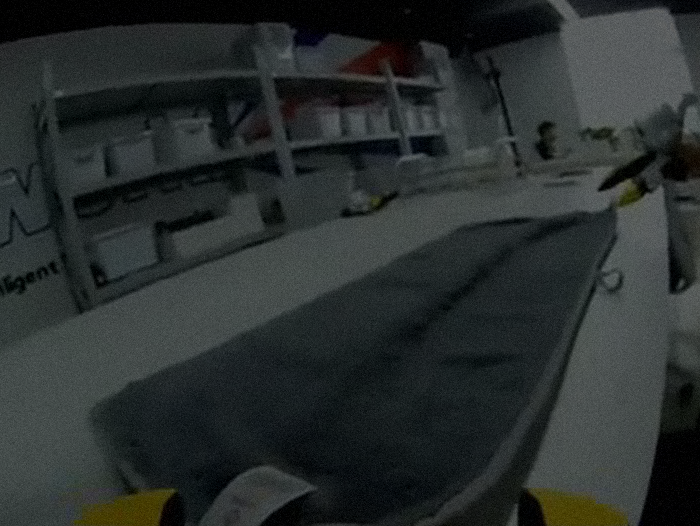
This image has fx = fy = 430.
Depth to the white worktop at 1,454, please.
About 0.261 m
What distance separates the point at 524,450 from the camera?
About 0.163 m
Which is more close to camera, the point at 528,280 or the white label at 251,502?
The white label at 251,502
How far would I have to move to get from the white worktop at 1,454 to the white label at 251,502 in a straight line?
About 0.308 m
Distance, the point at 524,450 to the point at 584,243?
About 0.413 m
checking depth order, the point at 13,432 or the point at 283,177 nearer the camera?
The point at 13,432
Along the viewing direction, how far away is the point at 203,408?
About 0.278 m
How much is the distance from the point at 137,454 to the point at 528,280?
About 0.379 m
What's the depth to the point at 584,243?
About 0.491 m
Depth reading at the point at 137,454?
About 0.227 m
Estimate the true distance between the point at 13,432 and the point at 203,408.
About 0.247 m
